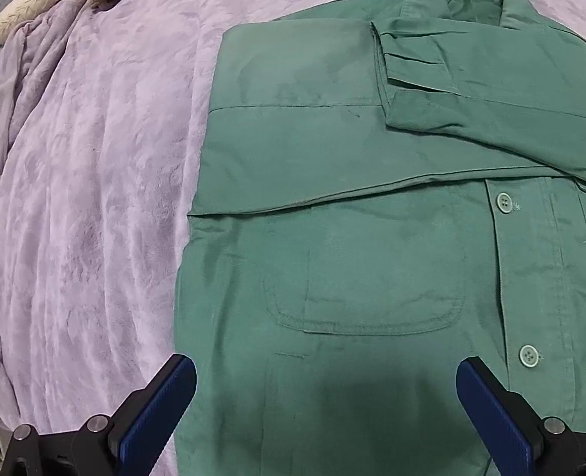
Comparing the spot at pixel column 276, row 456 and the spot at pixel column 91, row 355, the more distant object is the spot at pixel column 91, row 355.
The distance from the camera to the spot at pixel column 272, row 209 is 226 mm.
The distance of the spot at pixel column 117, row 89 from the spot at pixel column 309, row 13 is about 264 mm.
